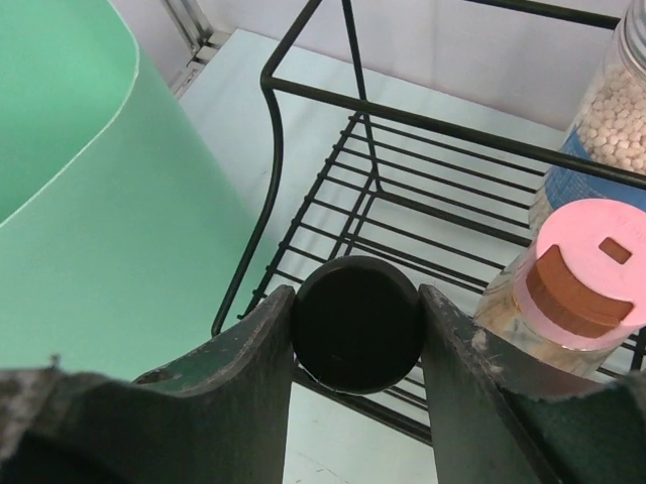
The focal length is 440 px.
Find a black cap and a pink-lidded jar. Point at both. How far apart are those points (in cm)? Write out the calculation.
Black cap: pixel (357, 322), depth ≈ 12.7 cm
Pink-lidded jar: pixel (593, 284), depth ≈ 13.9 cm
Offset across the image ≈ 7.6 cm
Depth offset = 13.9 − 12.7 = 1.2 cm
Straight-line distance = √(offset across the image² + depth offset²) = √(7.6² + 1.2²) = 7.7 cm
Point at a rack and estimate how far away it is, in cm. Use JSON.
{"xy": [414, 173], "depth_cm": 40.2}
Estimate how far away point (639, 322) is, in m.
0.13
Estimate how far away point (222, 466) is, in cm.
6.7
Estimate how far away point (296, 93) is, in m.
0.20
